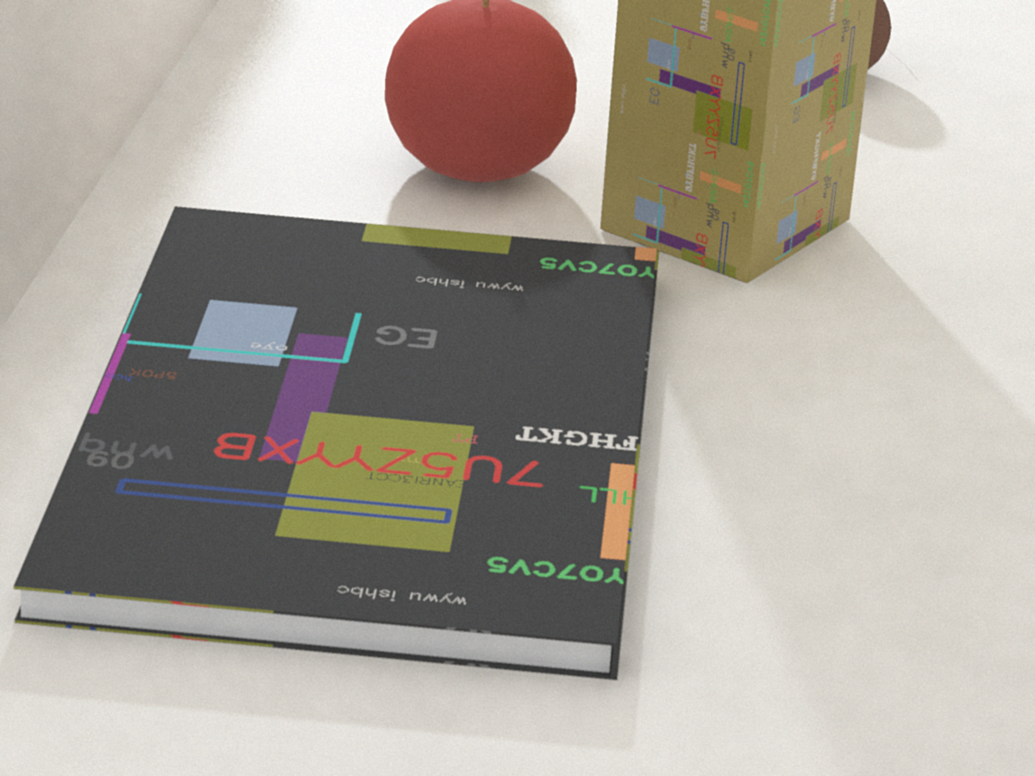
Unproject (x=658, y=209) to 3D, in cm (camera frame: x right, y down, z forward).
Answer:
(4.9, -6.2, 107.2)

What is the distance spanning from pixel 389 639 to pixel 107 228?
277 millimetres

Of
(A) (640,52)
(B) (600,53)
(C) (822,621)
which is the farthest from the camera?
(B) (600,53)

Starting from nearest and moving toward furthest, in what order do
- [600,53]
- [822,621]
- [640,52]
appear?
1. [822,621]
2. [640,52]
3. [600,53]

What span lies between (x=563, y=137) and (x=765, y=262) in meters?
0.095

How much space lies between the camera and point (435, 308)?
3.301ft

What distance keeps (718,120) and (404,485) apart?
208mm

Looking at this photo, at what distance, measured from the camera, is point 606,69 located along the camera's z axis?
1.220m

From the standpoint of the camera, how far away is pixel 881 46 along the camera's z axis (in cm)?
120.9

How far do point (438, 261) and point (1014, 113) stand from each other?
28.6 centimetres

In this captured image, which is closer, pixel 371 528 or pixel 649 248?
pixel 371 528

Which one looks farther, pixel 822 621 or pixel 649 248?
pixel 649 248

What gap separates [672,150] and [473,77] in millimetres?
77

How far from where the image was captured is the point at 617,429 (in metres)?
0.943

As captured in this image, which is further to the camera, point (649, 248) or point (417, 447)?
point (649, 248)

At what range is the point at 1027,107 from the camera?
121.1cm

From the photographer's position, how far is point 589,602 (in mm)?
857

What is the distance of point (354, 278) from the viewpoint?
1.022 meters

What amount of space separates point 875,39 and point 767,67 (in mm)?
193

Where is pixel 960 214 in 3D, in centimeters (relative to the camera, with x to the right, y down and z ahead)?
(16.1, -6.3, 112.1)

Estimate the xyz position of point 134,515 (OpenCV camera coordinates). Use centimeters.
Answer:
(-11.0, 3.7, 88.3)

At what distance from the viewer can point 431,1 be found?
127.2 cm

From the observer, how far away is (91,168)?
3.582ft
